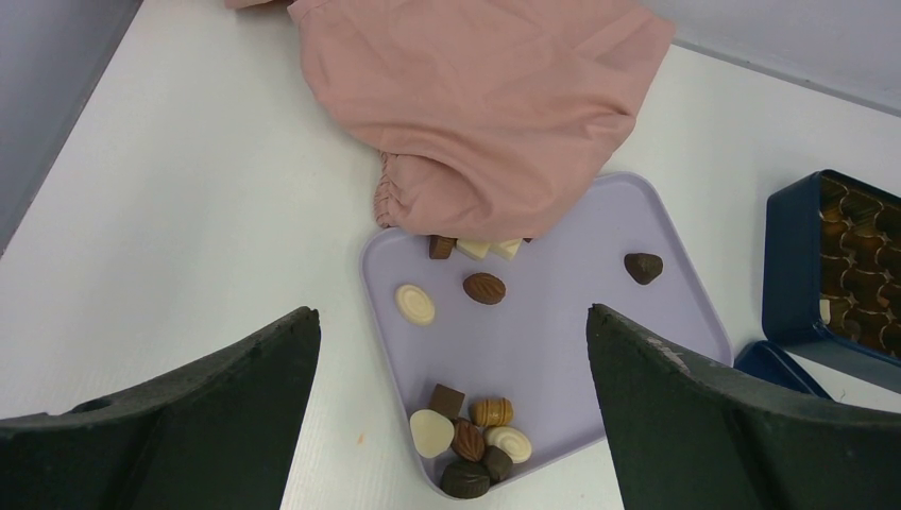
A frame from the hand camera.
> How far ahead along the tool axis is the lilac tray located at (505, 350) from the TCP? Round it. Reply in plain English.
For the fingertips to be even with the lilac tray located at (505, 350), the arm must advance 10 cm.
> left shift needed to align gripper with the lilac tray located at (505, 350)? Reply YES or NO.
NO
